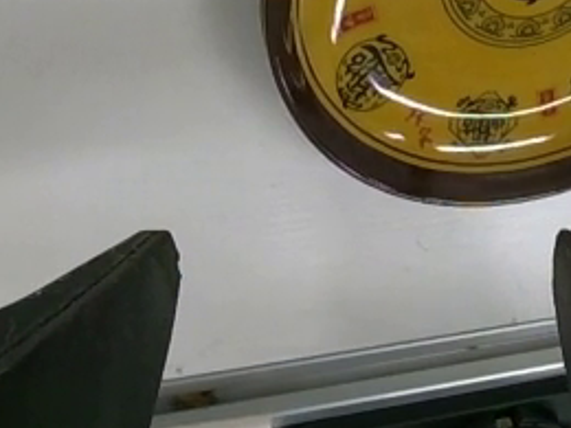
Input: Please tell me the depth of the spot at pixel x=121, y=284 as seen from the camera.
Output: 0.126 m
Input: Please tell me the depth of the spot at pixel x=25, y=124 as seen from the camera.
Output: 0.245 m
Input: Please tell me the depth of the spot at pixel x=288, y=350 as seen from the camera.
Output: 0.344 m
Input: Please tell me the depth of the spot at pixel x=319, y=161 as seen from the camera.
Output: 0.272 m
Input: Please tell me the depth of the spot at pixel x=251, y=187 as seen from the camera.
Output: 0.276 m
